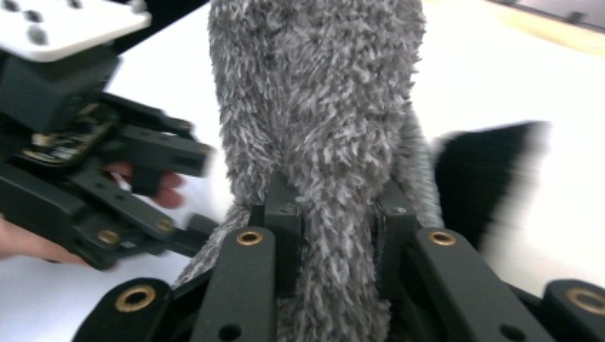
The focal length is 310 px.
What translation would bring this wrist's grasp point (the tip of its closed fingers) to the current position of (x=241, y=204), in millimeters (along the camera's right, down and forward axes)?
(-29, 5, -9)

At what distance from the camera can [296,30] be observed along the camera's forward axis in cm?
8.8

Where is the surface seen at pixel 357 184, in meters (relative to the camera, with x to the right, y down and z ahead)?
(0.014, 0.004, 0.080)

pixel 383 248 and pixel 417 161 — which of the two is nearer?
pixel 383 248

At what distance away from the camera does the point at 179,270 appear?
0.232 m

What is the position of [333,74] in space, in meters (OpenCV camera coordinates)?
(0.008, -0.026, 0.083)

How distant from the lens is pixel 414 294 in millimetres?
68

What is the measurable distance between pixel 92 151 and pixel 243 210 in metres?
0.102

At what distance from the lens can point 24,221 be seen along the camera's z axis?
0.132 m

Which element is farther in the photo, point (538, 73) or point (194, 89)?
point (194, 89)

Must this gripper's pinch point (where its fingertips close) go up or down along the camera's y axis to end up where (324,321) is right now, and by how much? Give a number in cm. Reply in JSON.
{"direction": "down", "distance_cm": 3.1}

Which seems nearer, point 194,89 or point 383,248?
point 383,248

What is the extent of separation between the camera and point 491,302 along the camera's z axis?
52 millimetres

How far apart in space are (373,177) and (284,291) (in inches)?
1.46

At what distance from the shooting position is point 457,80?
28.4 centimetres

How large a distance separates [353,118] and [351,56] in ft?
0.054

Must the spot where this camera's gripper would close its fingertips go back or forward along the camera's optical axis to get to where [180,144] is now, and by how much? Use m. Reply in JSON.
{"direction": "forward", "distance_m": 0.071}

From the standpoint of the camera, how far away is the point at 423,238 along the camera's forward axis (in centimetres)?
7.0

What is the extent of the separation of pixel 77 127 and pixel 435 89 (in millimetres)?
272

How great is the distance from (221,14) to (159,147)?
108 millimetres

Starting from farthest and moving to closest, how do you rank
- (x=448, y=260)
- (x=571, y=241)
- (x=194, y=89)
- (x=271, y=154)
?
(x=194, y=89) > (x=571, y=241) > (x=271, y=154) > (x=448, y=260)

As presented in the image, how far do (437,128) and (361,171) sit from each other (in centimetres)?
20.7

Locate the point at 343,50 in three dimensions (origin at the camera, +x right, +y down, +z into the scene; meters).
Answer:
(0.011, -0.032, 0.082)

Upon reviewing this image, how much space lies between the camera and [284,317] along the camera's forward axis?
8.1 cm

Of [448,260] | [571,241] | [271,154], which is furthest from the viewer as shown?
[571,241]

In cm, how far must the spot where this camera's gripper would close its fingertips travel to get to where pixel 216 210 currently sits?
16.6

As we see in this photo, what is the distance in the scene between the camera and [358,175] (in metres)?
0.080
